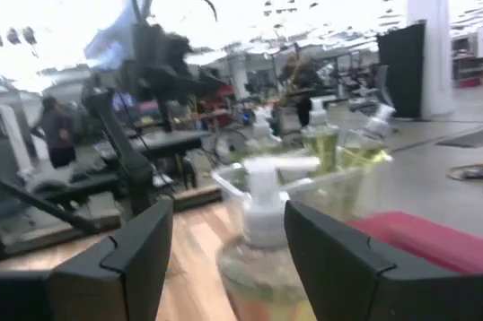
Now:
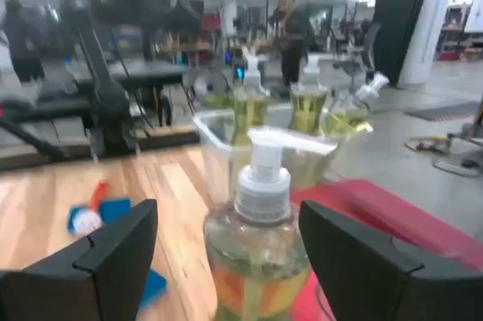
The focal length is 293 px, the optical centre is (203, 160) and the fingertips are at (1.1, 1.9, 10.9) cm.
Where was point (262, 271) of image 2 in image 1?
[279, 293]
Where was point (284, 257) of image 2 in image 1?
[293, 276]
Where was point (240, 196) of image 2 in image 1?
[246, 224]
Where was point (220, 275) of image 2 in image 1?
[243, 308]
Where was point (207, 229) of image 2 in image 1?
[223, 264]
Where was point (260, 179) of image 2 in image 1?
[261, 205]
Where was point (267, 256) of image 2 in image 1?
[279, 278]
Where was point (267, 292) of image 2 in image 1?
[290, 314]
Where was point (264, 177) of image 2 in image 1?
[264, 202]
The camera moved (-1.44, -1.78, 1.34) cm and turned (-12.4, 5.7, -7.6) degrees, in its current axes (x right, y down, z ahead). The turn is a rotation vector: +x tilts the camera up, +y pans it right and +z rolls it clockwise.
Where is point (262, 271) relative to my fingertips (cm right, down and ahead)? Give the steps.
Same point in image 1: (279, 293)
Lens distortion: small
With the camera's turn undone = (279, 293) rotated by (12.4, -5.7, 7.6) degrees = (232, 227)
Shift in y = 227 - 271 = -44 px
Pixels from centre = 227 - 160 = 67 px
Depth = (focal length * move down - pixels from centre * move ahead) / shift = (293 * (-1.78) - 67 * 1.34) / (-44) = (-521.54 - 89.78) / (-44) = -611.32 / (-44) = 13.9 cm
Right of the camera = (x - centre x) * depth / focal length = (262 - 203) * 13.9 / 293 = 2.8 cm
Down from the camera = (y - centre y) * depth / focal length = (271 - 160) * 13.9 / 293 = 5.3 cm
Offset = (right, down, depth) - fingertips = (2.8, 5.3, 13.9) - (1.1, 1.9, 10.9) = (1.7, 3.4, 3.0) cm
Between the fingers? no
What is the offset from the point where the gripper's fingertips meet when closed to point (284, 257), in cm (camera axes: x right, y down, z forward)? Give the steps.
Same point in image 1: (293, 276)
Lens distortion: small
With the camera's turn undone = (293, 276) rotated by (12.4, -5.7, 7.6) degrees = (247, 214)
Shift in y = 214 - 257 = -43 px
Pixels from centre = 214 - 160 = 54 px
Depth = (focal length * move down - pixels from centre * move ahead) / shift = (293 * (-1.78) - 54 * 1.34) / (-43) = (-521.54 - 72.36) / (-43) = -593.9 / (-43) = 13.8 cm
Right of the camera = (x - centre x) * depth / focal length = (284 - 203) * 13.8 / 293 = 3.8 cm
Down from the camera = (y - centre y) * depth / focal length = (257 - 160) * 13.8 / 293 = 4.6 cm
Offset = (right, down, depth) - fingertips = (3.8, 4.6, 13.8) - (1.1, 1.9, 10.9) = (2.7, 2.7, 2.9) cm
Between the fingers? no
